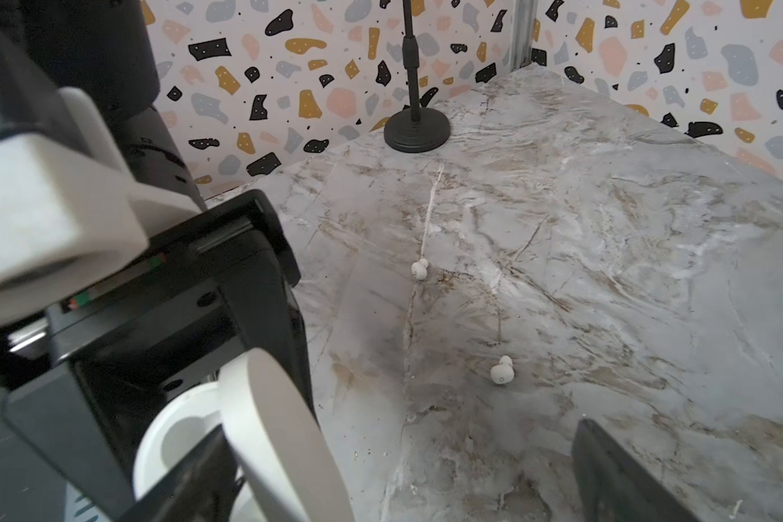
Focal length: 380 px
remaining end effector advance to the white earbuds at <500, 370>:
20.0 centimetres
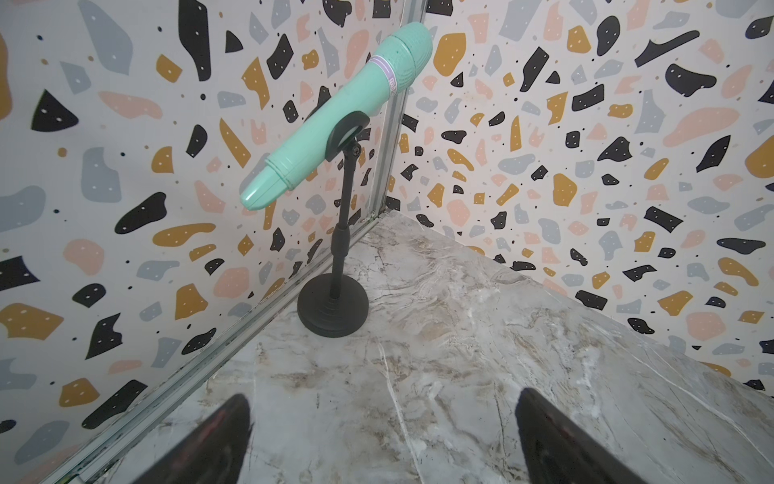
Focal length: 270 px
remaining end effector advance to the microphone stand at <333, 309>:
27.1 centimetres
